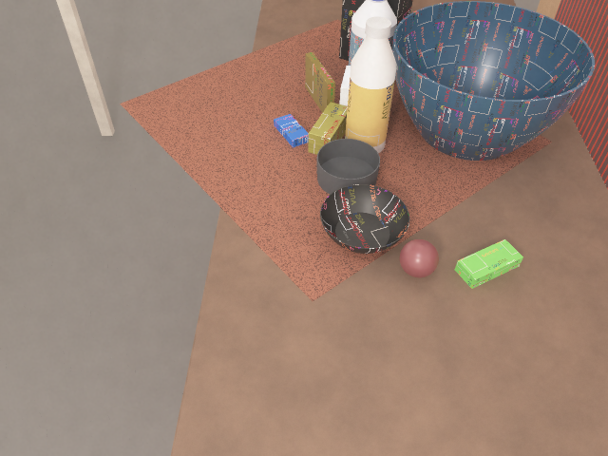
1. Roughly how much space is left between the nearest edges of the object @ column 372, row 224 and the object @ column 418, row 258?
0.3 in
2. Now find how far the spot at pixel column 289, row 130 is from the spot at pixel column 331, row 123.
2.5 in
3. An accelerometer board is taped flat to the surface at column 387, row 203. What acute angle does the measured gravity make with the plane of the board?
32 degrees
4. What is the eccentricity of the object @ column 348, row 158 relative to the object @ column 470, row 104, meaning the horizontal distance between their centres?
8.4 in
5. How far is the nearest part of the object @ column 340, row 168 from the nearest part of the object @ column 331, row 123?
0.2 in
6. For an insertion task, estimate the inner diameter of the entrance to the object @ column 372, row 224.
4.0 in
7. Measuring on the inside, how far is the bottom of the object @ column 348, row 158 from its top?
1.2 in
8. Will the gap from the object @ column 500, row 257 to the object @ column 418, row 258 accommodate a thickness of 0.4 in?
yes
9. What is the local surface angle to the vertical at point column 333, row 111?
90 degrees
